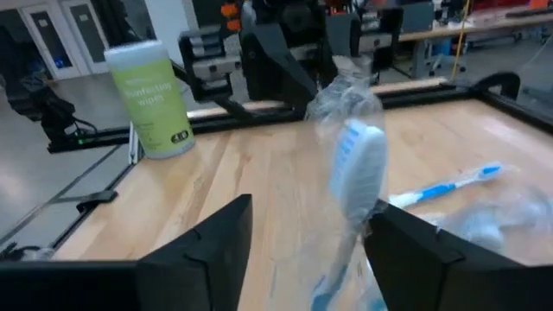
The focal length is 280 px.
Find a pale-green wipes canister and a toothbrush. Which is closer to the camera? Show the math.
Pale-green wipes canister: pixel (139, 61), depth: about 47.2 cm
Toothbrush: pixel (361, 150), depth: about 8.4 cm
Compare the depths: 8.4 < 47.2
Closer: toothbrush
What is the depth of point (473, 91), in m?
0.58
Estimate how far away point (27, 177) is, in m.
2.57
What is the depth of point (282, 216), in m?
0.36
